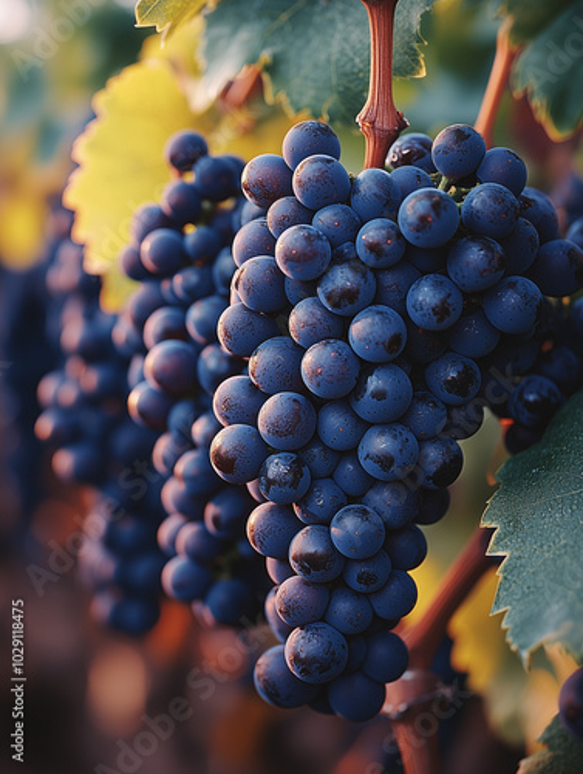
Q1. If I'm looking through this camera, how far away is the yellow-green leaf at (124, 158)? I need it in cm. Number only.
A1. 38.2

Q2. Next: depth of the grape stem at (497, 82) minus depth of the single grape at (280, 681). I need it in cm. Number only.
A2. 6.7

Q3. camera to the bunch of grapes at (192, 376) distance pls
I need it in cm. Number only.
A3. 30.7

